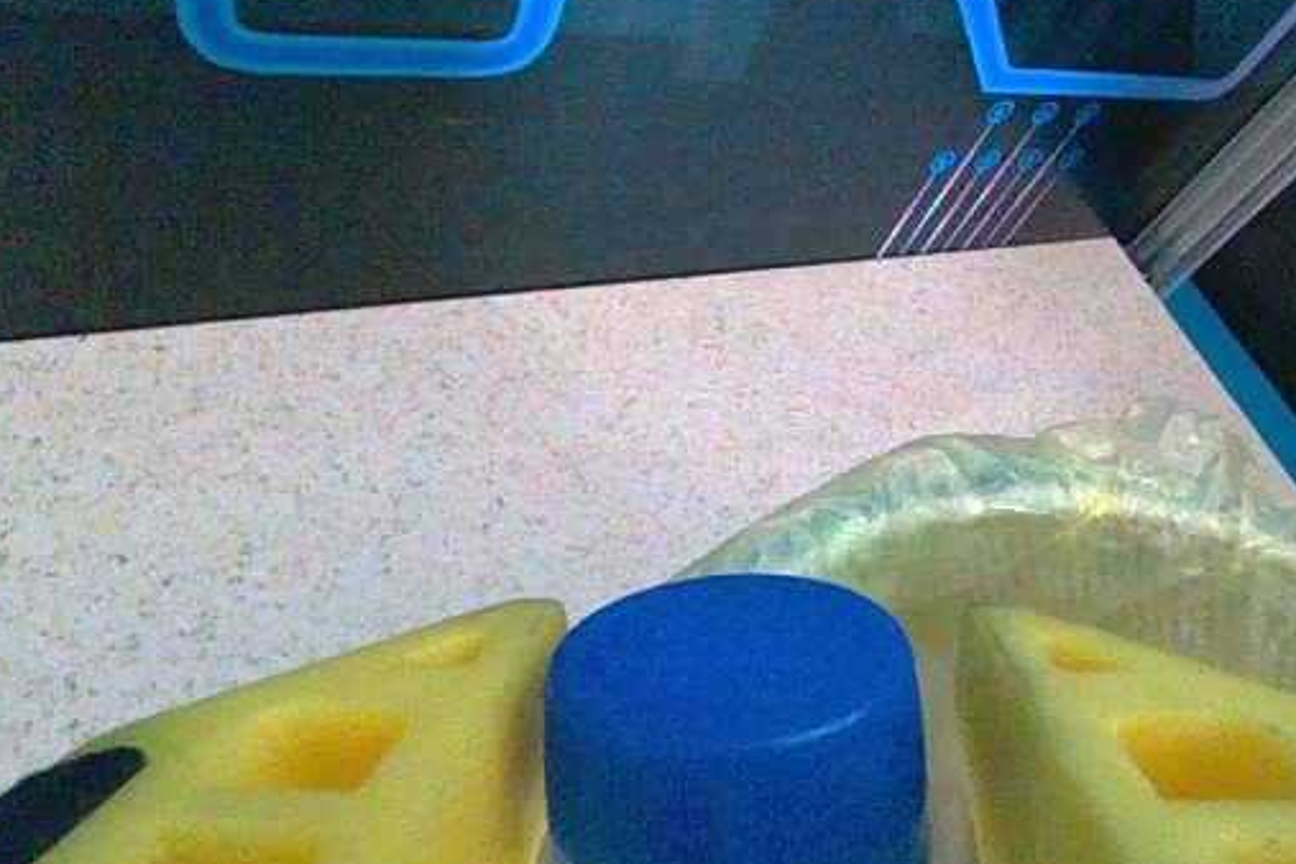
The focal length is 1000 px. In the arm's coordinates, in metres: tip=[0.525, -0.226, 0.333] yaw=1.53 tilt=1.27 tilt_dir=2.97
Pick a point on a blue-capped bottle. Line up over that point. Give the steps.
Blue-capped bottle: pixel (732, 688)
Going straight down, the gripper lands at: (762, 652)
Gap right in the image ≈ -0.010 m
Gap up in the image ≈ -0.011 m
Image right, in the arm's axes = (cos(yaw), sin(yaw)) = (cos(1.53), sin(1.53)) = (0.041, 0.999)
Image up, in the arm's axes = (-sin(yaw), cos(yaw)) = (-0.999, 0.041)
Move = gap right × image right + gap up × image up = -0.010 × (0.041, 0.999) + (-0.011) × (-0.999, 0.041) = (0.011, -0.010) m
Target = tip + move = (0.525, -0.226) + (0.011, -0.010) = (0.536, -0.236) m
Length of the move = √(0.011² + (-0.010)²) = 0.015 m
Already lined up (within 0.02 m)? 0.015 < 0.02, so yes
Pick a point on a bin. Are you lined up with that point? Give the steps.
Bin: pixel (1159, 489)
Going straight down, the gripper lands at: (762, 652)
Gap right in the image ≈ 0.094 m
Gap up in the image ≈ 0.061 m
Image right, in the arm's axes = (cos(yaw), sin(yaw)) = (cos(1.53), sin(1.53)) = (0.041, 0.999)
Image up, in the arm's axes = (-sin(yaw), cos(yaw)) = (-0.999, 0.041)
Move = gap right × image right + gap up × image up = 0.094 × (0.041, 0.999) + 0.061 × (-0.999, 0.041) = (-0.057, 0.096) m
Target = tip + move = (0.525, -0.226) + (-0.057, 0.096) = (0.468, -0.130) m
Length of the move = √((-0.057)² + 0.096²) = 0.112 m
Lined up (within 0.02 m)? 0.112 ≥ 0.02, so no
